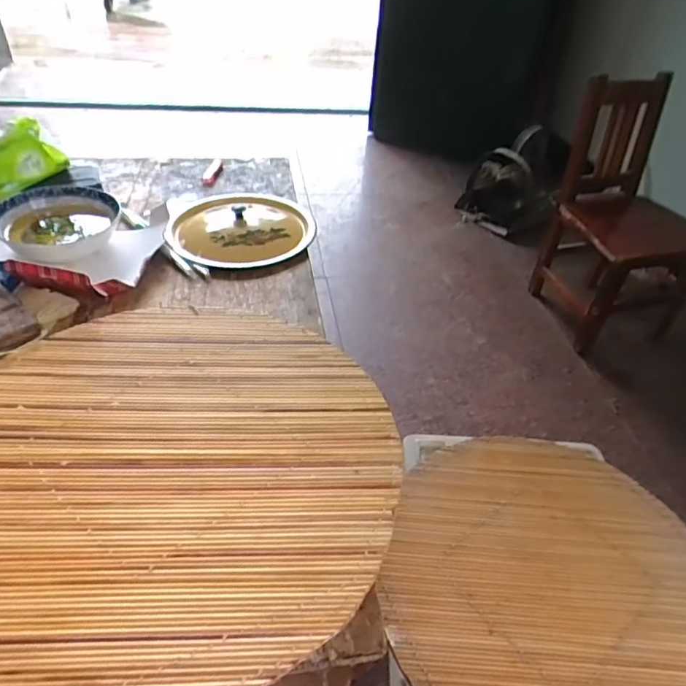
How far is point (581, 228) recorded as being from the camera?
120.5 centimetres

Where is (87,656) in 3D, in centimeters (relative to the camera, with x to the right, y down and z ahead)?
(-18.2, 22.3, 36.6)

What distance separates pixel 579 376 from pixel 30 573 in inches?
45.65

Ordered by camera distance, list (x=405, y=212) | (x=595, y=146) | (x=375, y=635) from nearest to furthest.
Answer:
(x=375, y=635) < (x=595, y=146) < (x=405, y=212)

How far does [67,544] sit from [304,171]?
1.878 m

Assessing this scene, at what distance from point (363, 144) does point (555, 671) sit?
81.26 inches

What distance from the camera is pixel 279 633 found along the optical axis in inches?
15.10

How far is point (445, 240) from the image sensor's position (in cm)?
170.4

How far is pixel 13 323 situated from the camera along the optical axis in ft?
2.029

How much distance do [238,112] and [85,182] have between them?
1.844 m

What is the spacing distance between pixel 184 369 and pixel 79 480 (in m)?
0.161

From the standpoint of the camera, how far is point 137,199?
91.9 centimetres

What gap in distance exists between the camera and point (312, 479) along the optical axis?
19.31 inches

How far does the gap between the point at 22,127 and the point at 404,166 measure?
136.6 centimetres

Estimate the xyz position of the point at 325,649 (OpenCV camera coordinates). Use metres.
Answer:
(-0.013, 0.230, 0.388)

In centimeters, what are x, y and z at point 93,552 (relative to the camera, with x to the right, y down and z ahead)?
(-20.4, 17.1, 42.6)

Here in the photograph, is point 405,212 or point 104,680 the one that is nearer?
point 104,680

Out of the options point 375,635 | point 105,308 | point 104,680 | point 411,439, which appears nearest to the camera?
point 104,680

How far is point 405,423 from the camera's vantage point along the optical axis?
114.4 centimetres

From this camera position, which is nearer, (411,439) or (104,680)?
(104,680)

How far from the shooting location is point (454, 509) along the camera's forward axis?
711mm

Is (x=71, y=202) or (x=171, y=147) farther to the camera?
(x=171, y=147)

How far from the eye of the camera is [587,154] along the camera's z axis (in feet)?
4.237
